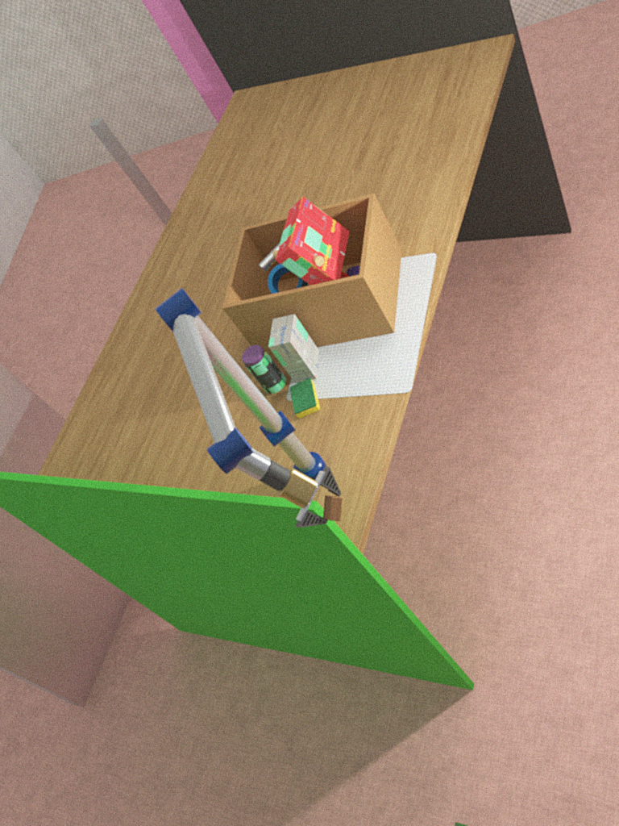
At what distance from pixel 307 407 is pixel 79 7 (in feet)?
11.195

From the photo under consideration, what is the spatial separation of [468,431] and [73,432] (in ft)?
4.562

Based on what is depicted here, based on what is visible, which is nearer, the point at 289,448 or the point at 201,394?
the point at 201,394

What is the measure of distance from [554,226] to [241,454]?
235.6cm

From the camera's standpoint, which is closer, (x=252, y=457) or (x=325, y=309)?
(x=252, y=457)

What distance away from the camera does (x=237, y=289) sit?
7.526ft

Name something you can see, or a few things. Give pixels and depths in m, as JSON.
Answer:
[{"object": "sponge", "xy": [304, 398], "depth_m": 2.196}, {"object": "box", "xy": [294, 348], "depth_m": 2.155}]

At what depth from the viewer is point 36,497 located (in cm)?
222.7

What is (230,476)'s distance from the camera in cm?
219.0

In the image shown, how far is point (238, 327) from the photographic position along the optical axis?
90.00 inches

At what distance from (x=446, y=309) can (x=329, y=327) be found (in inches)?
52.79

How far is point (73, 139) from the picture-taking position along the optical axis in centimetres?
526.5

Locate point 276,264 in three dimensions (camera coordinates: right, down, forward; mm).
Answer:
(-98, -435, 2482)

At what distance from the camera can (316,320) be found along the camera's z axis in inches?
87.52

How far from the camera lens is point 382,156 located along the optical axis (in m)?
2.677

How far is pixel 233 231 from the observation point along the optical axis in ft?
9.151

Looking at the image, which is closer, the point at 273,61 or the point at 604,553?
the point at 604,553

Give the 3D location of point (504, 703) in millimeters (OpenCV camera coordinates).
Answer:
(574, 853, 2492)
